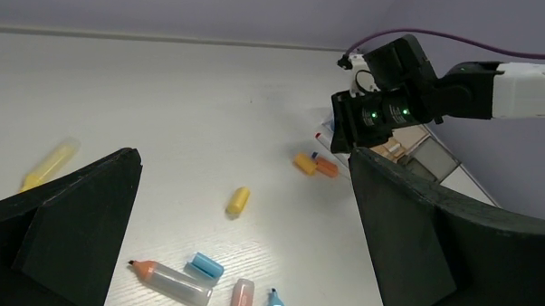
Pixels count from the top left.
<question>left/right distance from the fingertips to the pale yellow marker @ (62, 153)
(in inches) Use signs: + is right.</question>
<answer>-10.0</answer>
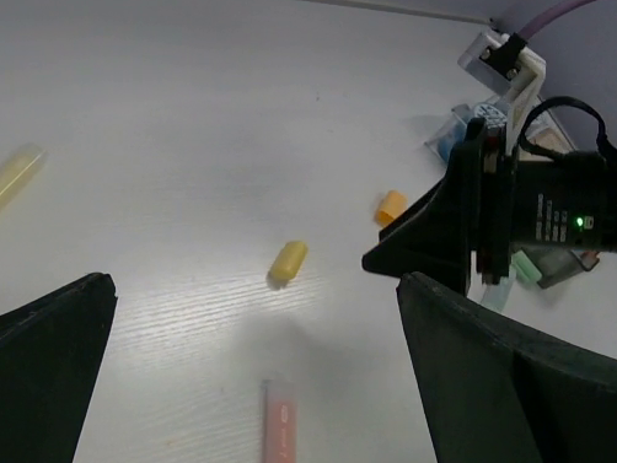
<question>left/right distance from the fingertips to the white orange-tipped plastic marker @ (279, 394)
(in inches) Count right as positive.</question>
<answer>0.4</answer>
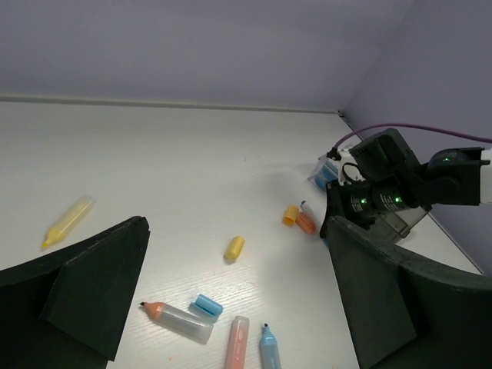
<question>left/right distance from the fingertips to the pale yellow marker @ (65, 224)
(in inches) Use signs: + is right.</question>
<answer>-10.1</answer>
